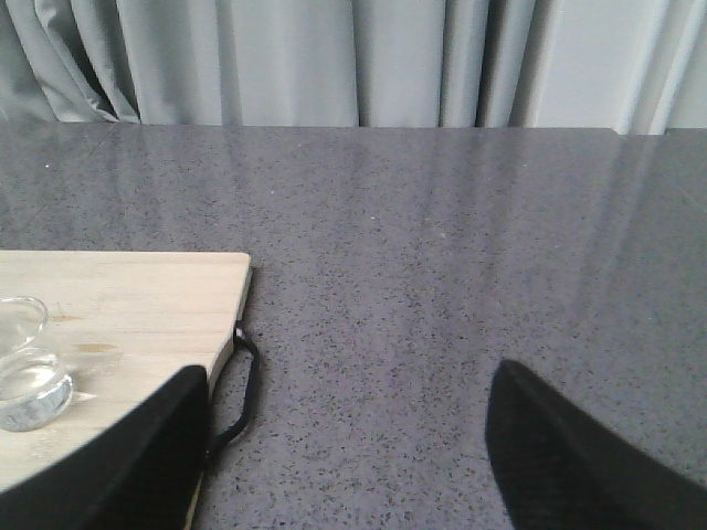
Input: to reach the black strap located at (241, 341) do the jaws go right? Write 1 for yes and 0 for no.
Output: 0
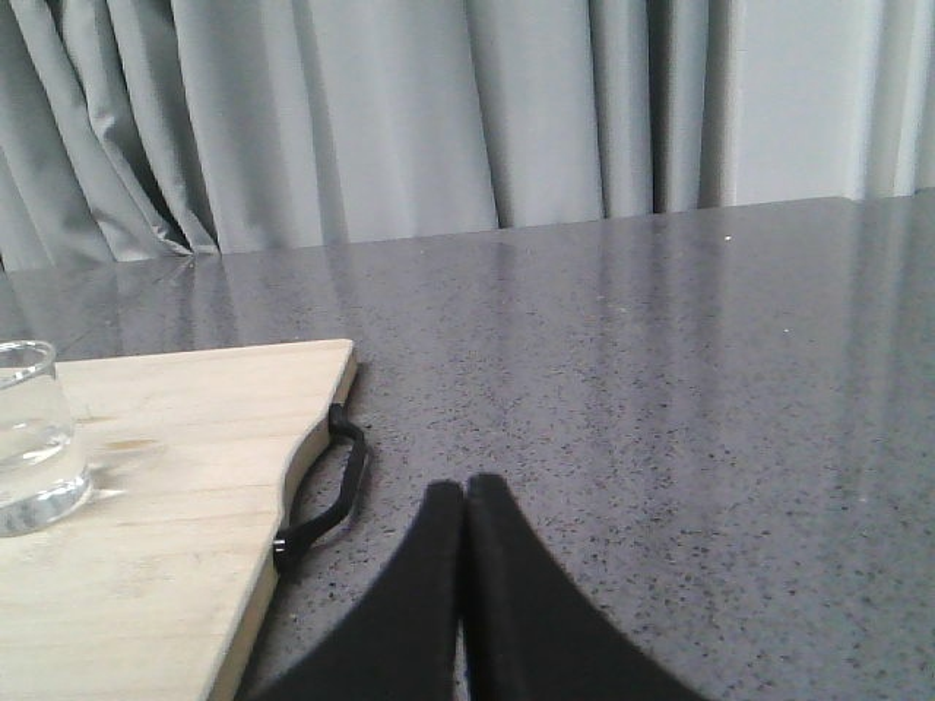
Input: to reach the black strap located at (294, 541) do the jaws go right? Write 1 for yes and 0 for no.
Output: 0
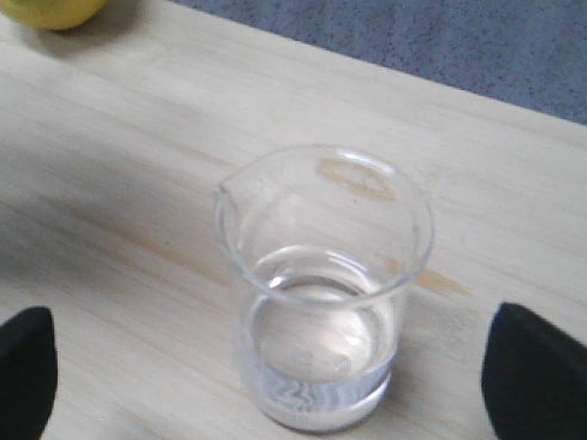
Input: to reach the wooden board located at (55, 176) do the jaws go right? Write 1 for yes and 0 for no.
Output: 0
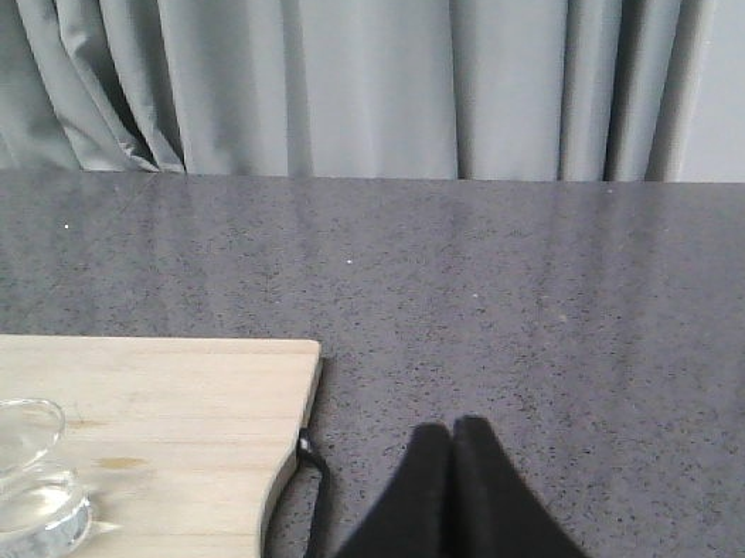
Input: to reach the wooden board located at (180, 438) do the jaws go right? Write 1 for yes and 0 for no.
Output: 0
